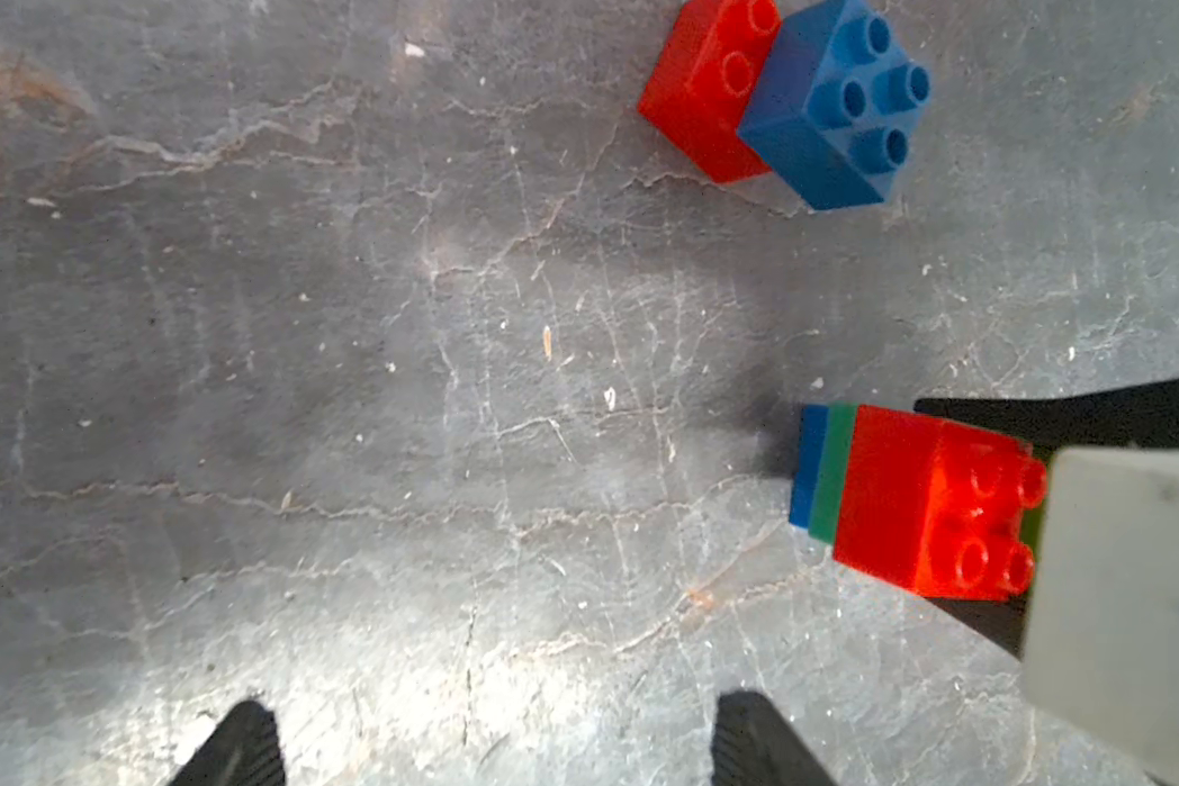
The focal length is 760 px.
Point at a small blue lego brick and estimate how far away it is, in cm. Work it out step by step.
Location: (839, 91)
Endpoints: (763, 68), (912, 135)
Span in pixels = √((912 − 763)² + (135 − 68)²) = 163 px
Real span ≈ 3.5 cm
Depth = focal length × real span ÷ span in pixels = 760 × 3.5 ÷ 163 = 16.3 cm
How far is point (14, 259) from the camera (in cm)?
12.6
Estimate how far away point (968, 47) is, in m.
0.245
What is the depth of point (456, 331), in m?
0.163
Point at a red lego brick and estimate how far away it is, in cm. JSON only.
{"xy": [727, 25], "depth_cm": 17.3}
